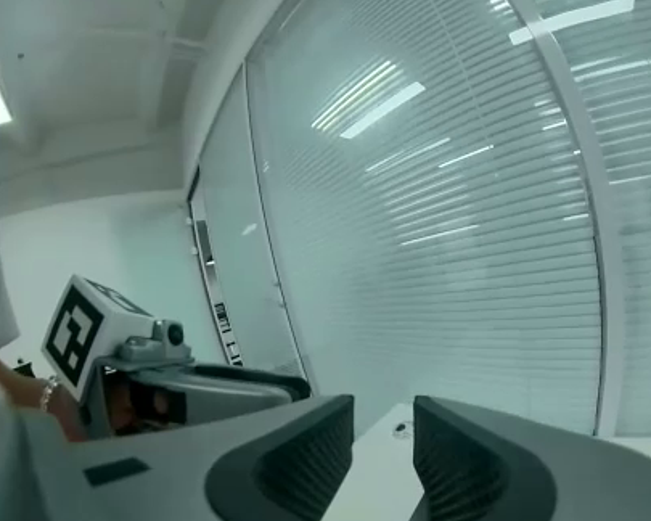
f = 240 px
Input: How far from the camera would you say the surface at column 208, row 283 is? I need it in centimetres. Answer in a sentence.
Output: The surface at column 208, row 283 is at a depth of 280.2 cm.
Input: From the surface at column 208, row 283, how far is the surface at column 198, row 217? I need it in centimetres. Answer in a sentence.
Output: The surface at column 208, row 283 and the surface at column 198, row 217 are 75.8 cm apart.
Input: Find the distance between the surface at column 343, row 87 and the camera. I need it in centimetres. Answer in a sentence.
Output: The surface at column 343, row 87 appears at a camera distance of 66.4 cm.
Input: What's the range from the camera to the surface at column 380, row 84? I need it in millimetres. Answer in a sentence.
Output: Looking through the camera, the surface at column 380, row 84 is about 564 mm away.
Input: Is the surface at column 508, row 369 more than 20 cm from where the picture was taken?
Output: Yes.
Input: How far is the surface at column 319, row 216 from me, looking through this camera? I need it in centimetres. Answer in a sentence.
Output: Measured from the camera, the surface at column 319, row 216 is 83.1 cm away.
